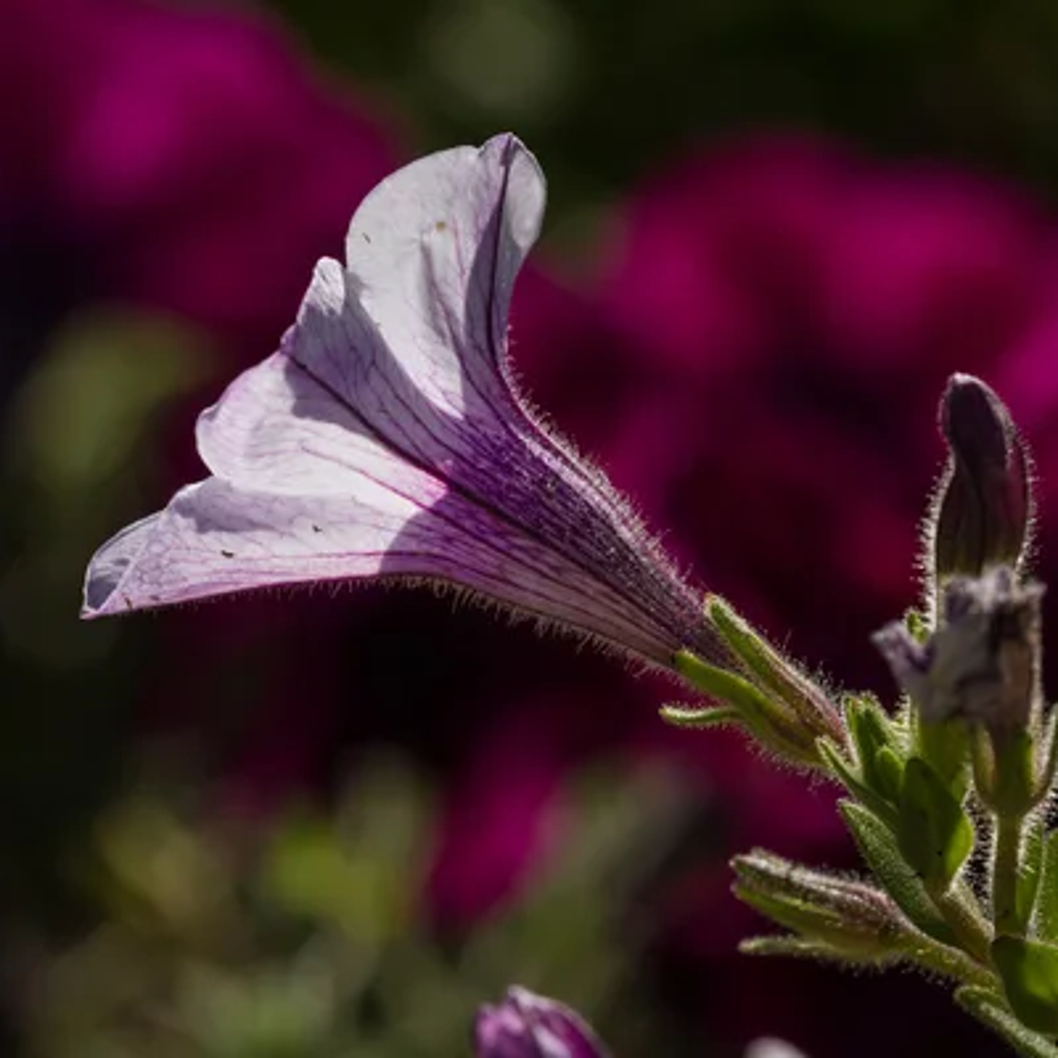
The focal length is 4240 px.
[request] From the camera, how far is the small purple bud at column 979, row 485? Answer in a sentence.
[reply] Measured from the camera, the small purple bud at column 979, row 485 is 330 millimetres away.
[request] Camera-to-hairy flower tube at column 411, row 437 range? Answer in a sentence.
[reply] In camera coordinates, the hairy flower tube at column 411, row 437 has a depth of 365 millimetres.
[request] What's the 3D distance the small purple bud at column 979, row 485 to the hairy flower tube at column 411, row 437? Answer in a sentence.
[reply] From the small purple bud at column 979, row 485 to the hairy flower tube at column 411, row 437 it is 57 millimetres.
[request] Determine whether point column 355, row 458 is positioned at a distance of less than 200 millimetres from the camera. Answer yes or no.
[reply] No
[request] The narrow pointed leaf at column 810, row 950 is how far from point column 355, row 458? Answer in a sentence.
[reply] A straight line from point column 355, row 458 to the narrow pointed leaf at column 810, row 950 would be 60 millimetres long.
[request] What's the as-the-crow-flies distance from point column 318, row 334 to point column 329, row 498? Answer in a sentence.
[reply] Point column 329, row 498 lies at a distance from point column 318, row 334 of about 14 millimetres.
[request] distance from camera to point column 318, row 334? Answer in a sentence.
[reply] The depth of point column 318, row 334 is 357 millimetres.
